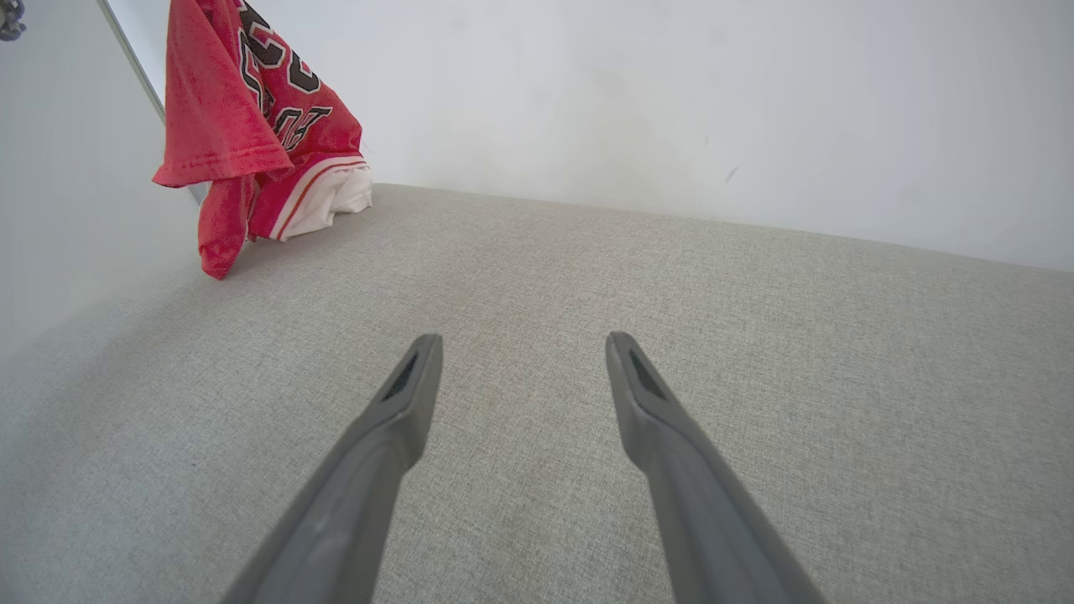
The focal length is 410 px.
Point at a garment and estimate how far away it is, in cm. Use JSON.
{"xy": [252, 110], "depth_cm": 30.1}
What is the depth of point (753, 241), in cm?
33.9
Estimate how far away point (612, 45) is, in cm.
44.9
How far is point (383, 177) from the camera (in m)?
0.712
